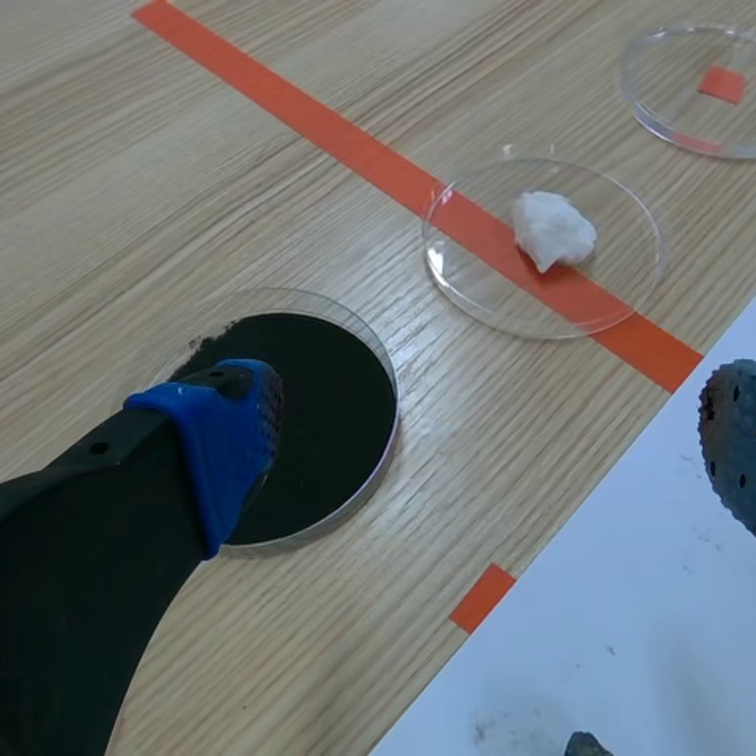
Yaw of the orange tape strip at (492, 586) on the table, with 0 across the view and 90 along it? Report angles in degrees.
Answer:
45
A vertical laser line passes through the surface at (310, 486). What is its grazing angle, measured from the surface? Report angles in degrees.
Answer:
88
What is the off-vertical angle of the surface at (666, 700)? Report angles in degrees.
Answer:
90
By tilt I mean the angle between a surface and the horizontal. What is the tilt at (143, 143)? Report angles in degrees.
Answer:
0
